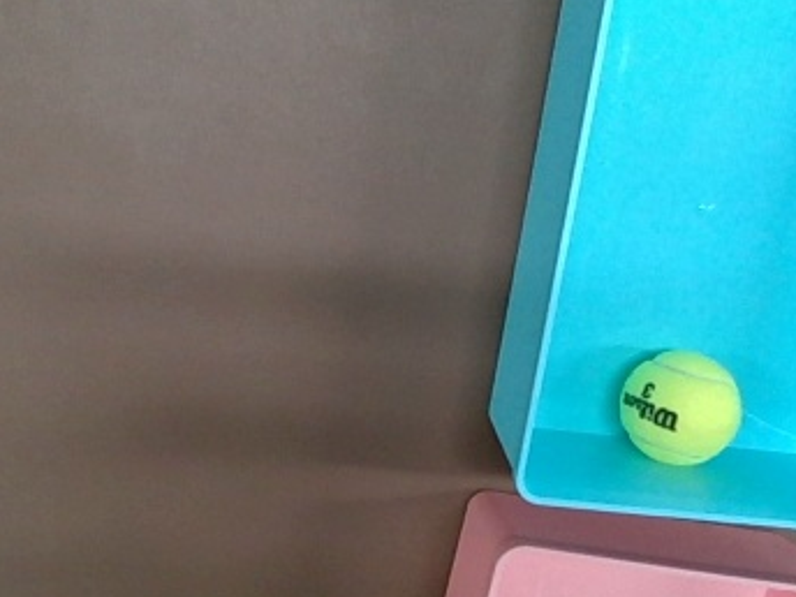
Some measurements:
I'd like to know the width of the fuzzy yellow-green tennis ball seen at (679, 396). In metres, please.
0.065 m

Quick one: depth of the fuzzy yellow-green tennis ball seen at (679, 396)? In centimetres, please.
51.0 cm

